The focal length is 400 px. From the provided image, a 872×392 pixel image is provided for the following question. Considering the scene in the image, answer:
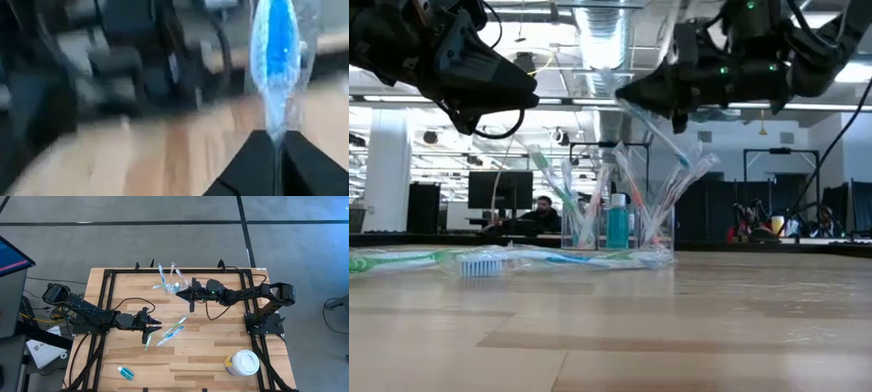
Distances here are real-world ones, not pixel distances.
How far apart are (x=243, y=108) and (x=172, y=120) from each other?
0.323 feet

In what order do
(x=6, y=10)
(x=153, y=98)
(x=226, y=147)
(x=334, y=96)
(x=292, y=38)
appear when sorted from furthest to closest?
1. (x=153, y=98)
2. (x=334, y=96)
3. (x=226, y=147)
4. (x=6, y=10)
5. (x=292, y=38)

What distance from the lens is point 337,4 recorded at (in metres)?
3.260

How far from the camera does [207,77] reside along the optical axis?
58.4 centimetres

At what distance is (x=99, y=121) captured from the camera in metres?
0.589

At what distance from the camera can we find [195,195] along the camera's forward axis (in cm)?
41.4

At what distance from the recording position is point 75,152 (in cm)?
54.2

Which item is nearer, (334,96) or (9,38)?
(9,38)

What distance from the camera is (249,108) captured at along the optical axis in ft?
1.753

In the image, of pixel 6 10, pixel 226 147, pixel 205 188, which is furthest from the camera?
pixel 226 147

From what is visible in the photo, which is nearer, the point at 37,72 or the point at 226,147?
the point at 37,72

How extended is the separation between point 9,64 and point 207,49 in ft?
1.619

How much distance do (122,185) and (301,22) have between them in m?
0.371

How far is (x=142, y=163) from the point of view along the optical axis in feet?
1.594

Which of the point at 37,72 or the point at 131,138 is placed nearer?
the point at 37,72

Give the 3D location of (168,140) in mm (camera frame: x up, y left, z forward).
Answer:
(-54, 5, 515)

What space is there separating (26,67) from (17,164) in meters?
0.061

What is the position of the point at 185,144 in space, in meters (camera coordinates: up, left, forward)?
(-0.057, -0.016, 0.497)

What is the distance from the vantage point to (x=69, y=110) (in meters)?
0.276

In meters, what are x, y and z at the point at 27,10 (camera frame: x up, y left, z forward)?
(0.054, 0.087, 0.257)

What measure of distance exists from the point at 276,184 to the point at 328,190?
1.4cm

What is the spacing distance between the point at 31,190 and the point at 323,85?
0.394m

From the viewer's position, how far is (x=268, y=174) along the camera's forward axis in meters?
0.076
